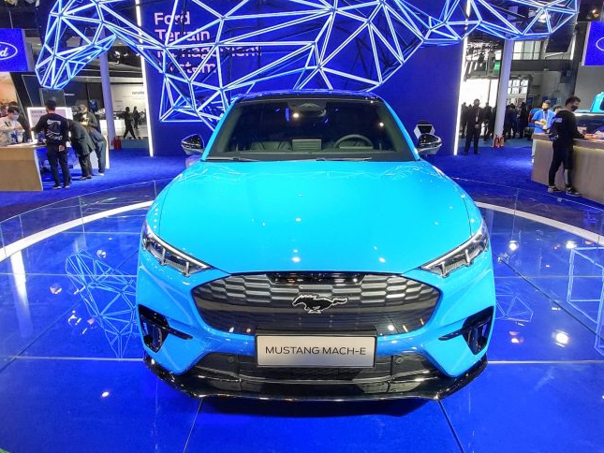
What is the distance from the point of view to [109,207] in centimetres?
581

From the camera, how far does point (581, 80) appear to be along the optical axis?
19.4 m

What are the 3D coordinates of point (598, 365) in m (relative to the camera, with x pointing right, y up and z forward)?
(1.60, -0.75, 2.28)

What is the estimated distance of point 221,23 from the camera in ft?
24.6

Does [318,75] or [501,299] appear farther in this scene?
[318,75]

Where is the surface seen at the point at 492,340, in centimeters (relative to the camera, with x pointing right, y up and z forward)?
(112, -67, 251)

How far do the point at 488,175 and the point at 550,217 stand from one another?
12.8 ft

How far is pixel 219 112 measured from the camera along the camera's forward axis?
867cm

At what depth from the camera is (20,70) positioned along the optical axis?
1245cm

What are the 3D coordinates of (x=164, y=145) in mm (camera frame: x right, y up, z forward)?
(-3728, 2203, 11784)

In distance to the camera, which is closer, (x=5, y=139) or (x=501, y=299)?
(x=501, y=299)

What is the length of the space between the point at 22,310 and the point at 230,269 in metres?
2.23

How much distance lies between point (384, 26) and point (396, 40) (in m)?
1.12

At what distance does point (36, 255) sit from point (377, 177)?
3.42 metres

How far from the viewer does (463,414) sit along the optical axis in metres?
1.95

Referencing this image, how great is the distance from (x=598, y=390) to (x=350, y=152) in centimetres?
180

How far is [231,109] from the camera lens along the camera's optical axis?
2.99 m

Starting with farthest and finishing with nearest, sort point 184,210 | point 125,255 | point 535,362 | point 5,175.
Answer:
point 5,175 > point 125,255 > point 535,362 > point 184,210

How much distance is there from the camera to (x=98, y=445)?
5.92 ft

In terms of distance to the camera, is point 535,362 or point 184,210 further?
point 535,362

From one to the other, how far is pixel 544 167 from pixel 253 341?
795 centimetres

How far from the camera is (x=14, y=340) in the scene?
103 inches

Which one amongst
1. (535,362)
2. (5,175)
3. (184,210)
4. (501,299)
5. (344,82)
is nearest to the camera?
(184,210)
